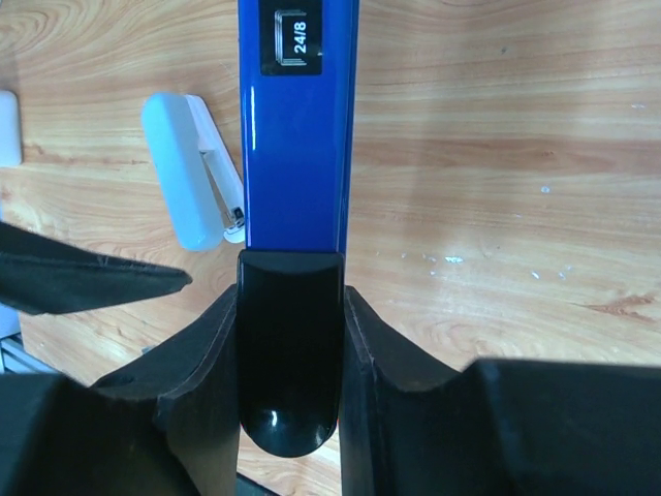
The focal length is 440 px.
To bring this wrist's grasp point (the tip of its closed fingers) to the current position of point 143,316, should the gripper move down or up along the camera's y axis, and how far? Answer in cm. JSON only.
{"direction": "down", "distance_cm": 4.5}

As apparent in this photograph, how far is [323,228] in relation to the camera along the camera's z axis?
0.360 ft

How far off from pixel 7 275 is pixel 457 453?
0.541 feet

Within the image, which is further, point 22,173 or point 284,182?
point 22,173

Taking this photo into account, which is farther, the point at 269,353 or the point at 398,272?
the point at 398,272

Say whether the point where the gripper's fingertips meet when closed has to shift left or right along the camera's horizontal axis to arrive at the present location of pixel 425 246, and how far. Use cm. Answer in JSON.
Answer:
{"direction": "right", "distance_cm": 7.0}

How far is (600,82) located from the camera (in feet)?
0.623

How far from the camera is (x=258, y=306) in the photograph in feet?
0.362

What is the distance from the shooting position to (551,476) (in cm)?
3.2

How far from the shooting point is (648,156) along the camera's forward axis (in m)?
0.188

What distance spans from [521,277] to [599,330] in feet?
0.128

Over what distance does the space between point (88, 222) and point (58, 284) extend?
10.63 inches

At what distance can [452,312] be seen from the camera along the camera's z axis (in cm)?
24.2

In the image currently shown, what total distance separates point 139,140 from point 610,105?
0.303 metres

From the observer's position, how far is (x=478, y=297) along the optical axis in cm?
23.4

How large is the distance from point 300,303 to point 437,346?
16.0 cm

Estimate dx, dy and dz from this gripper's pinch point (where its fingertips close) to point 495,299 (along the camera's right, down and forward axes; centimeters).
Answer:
(10.2, 0.8, 8.1)

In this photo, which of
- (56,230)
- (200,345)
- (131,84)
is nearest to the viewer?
(200,345)

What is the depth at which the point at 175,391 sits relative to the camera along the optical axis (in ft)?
0.218

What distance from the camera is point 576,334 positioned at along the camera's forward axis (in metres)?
0.215

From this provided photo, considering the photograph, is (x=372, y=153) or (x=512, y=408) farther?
(x=372, y=153)

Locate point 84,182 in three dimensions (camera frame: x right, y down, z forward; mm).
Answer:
(-227, -60, 386)

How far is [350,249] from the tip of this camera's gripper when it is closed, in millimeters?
121

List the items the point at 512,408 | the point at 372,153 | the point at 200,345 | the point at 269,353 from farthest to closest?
1. the point at 372,153
2. the point at 269,353
3. the point at 200,345
4. the point at 512,408

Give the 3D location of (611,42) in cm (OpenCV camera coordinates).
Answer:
(11.1, -8.1, 18.5)

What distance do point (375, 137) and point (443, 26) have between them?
61mm

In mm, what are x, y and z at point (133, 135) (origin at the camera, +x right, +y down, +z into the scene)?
(-157, -89, 339)
